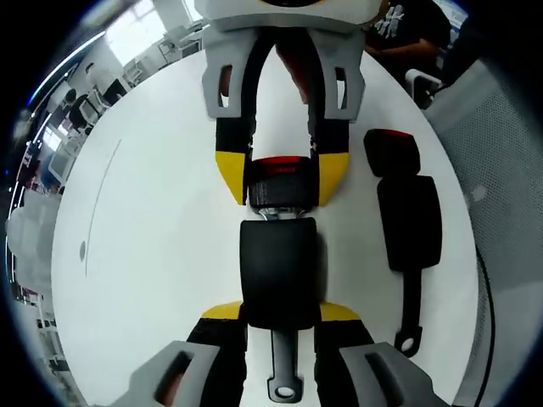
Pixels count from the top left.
the surface at <279, 137> camera distance - 0.18 m
true distance the surface at <187, 202> to the surface at <143, 186> - 0.09 m
straight-line distance the surface at <204, 284> to the surface at <264, 72> - 0.33 m
range to the surface at <187, 202> - 0.17 m
